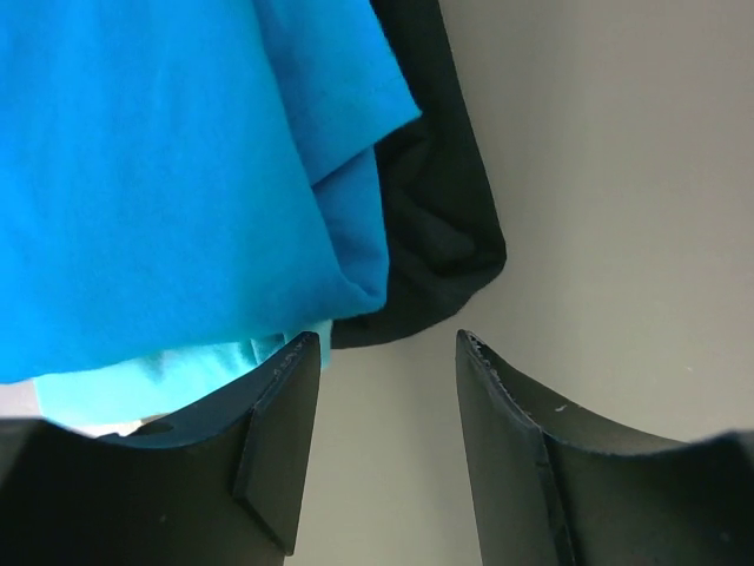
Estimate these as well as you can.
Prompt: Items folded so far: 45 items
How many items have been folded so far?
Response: 45 items

Prompt: What is the forward (approach-axis) distance from the jaw tips to the turquoise shirt at pixel <141, 389>? Reply in plain English.
Response: 0.8 cm or so.

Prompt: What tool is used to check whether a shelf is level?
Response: A spirit level

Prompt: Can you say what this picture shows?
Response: It shows a gripper's two dark fingers near a pile of blue, black and light turquoise fabric on a plain greyish surface.

Prompt: pointing line of jaws within 4 cm of the black cloth at pixel <442, 236>
True or false?
Response: true

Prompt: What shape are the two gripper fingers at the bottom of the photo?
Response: They are angular and taper to narrow tips.

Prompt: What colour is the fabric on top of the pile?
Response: The fabric on top is bright blue.

Prompt: If the gripper were to line up with the turquoise shirt at pixel <141, 389>, would it shift left or right? Reply in plain English.
Response: For the turquoise shirt at pixel <141, 389>, it's left.

